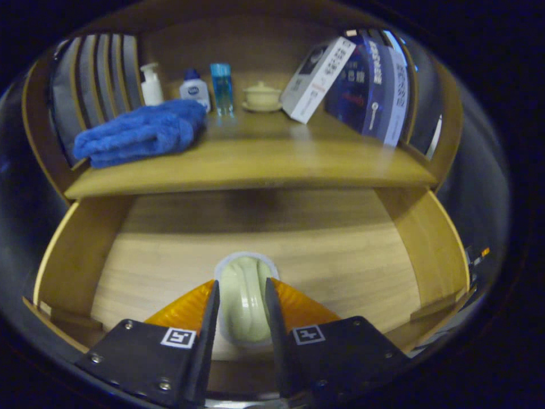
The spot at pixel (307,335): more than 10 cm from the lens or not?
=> no
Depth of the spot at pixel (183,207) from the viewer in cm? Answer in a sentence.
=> The z-distance from the camera to the spot at pixel (183,207) is 27.8 cm.
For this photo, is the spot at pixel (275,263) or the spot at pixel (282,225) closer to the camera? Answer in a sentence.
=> Out of the spot at pixel (275,263) and the spot at pixel (282,225), closest to the camera is the spot at pixel (275,263).
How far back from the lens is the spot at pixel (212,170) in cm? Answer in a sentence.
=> The spot at pixel (212,170) has a depth from the camera of 16.8 cm.
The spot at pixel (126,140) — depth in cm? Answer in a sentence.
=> The camera's distance to the spot at pixel (126,140) comes out to 14.9 cm.
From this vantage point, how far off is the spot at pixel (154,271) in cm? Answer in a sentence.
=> The spot at pixel (154,271) appears at a camera distance of 19.3 cm.
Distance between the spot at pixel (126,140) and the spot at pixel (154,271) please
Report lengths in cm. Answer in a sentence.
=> The spot at pixel (126,140) and the spot at pixel (154,271) are 19.3 cm apart.
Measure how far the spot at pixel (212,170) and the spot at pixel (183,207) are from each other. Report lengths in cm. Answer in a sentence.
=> The spot at pixel (183,207) lies at a distance from the spot at pixel (212,170) of about 14.8 cm.
